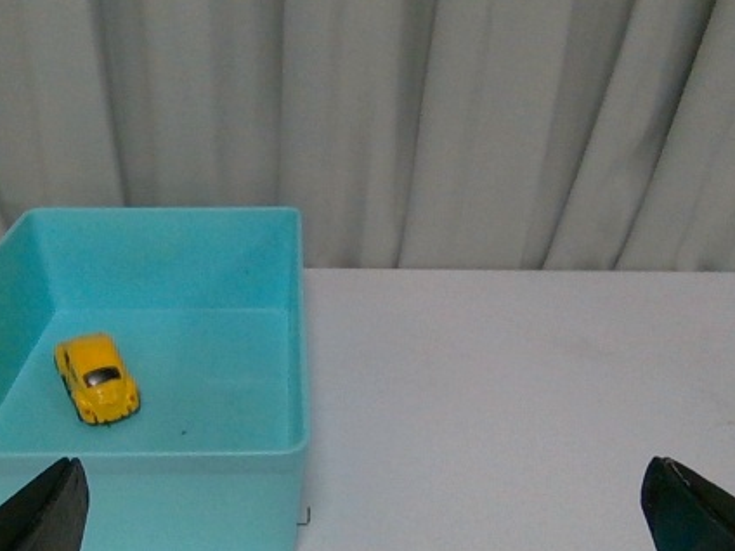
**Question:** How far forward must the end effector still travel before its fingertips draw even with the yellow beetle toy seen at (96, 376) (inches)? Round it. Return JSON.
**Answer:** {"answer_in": 13}

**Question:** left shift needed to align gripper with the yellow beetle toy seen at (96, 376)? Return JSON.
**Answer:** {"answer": true}

